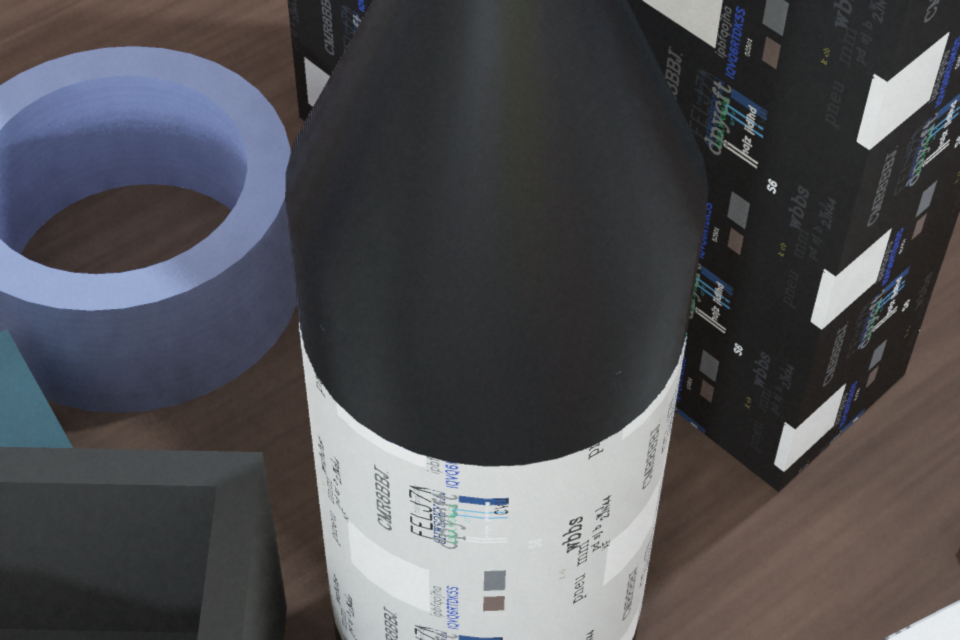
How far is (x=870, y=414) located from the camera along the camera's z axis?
1.697 ft

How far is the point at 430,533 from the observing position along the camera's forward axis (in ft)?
1.146

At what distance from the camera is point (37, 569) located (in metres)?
0.444

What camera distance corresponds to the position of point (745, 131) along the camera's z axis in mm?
418

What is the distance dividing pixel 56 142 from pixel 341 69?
263 mm

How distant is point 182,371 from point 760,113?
18.8cm

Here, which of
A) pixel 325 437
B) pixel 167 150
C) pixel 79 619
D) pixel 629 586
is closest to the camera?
pixel 325 437

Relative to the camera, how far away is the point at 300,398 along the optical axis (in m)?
0.519

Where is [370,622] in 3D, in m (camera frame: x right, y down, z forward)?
(-0.024, 0.067, 0.396)

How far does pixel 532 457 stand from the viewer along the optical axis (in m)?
0.326

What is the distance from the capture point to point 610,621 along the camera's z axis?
39.8cm

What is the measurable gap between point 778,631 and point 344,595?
13.3 centimetres

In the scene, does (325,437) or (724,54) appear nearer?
(325,437)

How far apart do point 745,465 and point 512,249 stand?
0.761ft

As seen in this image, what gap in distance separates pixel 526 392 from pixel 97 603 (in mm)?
192

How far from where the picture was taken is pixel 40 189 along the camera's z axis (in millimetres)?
548

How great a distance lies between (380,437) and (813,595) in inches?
7.58

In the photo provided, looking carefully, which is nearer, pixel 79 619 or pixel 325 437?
pixel 325 437

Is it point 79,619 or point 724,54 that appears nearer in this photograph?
point 724,54

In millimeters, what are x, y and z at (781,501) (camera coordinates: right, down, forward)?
(84, 51, 499)

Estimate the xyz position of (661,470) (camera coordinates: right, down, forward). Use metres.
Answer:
(0.038, 0.031, 0.373)

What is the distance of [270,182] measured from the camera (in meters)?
0.506

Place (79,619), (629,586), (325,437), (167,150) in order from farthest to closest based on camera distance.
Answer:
(167,150), (79,619), (629,586), (325,437)
